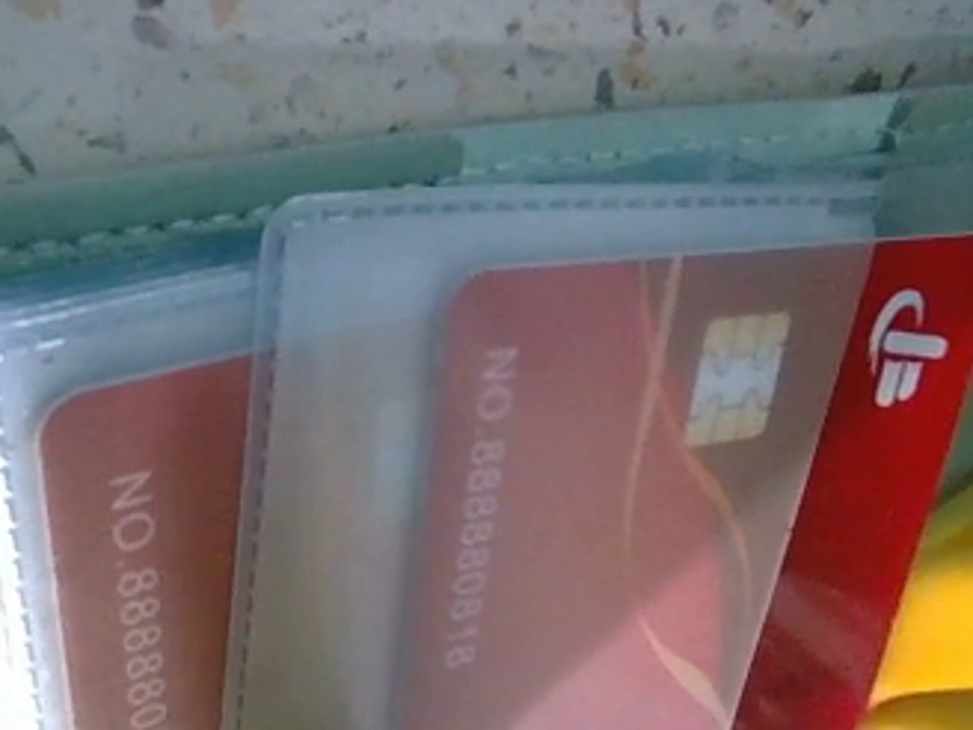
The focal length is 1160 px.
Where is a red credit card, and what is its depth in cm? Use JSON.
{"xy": [143, 452], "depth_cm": 7.4}
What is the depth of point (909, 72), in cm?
10.7
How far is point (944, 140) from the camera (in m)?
0.11
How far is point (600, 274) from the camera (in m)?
0.08
